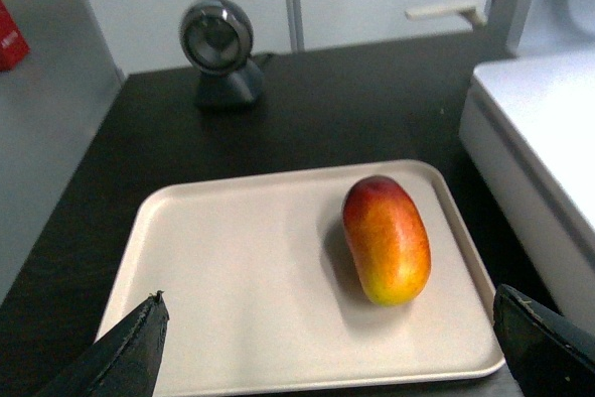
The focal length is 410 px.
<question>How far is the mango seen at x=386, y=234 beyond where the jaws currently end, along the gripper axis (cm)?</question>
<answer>16.8 centimetres</answer>
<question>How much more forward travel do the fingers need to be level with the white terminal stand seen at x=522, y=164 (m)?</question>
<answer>0.197 metres</answer>
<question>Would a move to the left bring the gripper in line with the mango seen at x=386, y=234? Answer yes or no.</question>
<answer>No</answer>
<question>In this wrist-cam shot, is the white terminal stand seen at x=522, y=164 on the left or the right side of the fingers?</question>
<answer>Right</answer>
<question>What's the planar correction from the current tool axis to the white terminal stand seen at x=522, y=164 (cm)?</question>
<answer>16.3 centimetres right; 5.3 centimetres down</answer>
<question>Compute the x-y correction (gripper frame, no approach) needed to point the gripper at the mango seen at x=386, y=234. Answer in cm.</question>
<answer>6.1 centimetres right; 9.5 centimetres down</answer>
